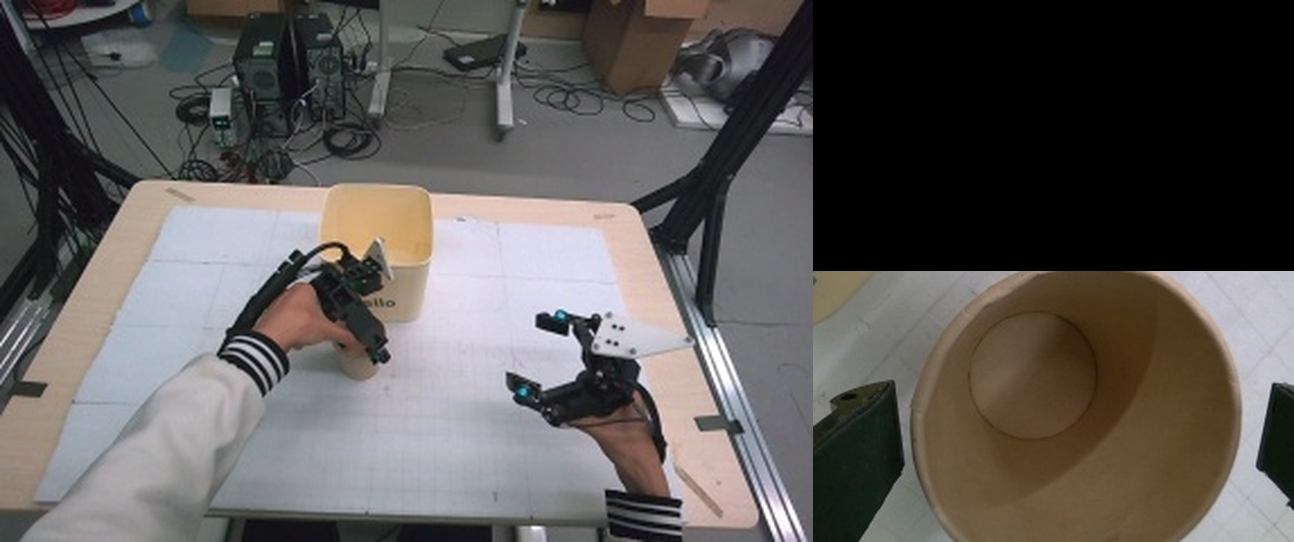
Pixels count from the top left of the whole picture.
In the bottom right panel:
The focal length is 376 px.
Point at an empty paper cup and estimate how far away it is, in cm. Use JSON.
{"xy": [1074, 420], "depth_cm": 16.3}
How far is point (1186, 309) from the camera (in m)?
0.084
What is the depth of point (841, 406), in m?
0.078
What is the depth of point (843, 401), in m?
0.082
